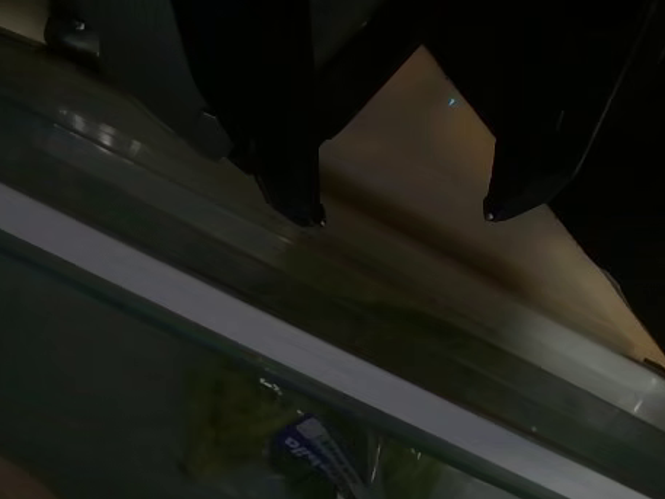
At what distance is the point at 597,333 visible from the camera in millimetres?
458

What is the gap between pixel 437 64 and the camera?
42.3cm

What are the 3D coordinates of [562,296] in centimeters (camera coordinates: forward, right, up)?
(45.6, 18.5, -3.8)

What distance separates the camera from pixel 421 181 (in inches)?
17.44

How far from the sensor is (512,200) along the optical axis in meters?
0.09

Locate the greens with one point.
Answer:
[312,457]

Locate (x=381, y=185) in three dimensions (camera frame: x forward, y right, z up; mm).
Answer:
(445, 38, 49)

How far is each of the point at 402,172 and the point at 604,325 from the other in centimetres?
20.8

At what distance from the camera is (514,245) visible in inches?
17.74

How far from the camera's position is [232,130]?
3.28 inches

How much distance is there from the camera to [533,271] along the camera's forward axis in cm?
45.4

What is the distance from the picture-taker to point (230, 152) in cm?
8.7
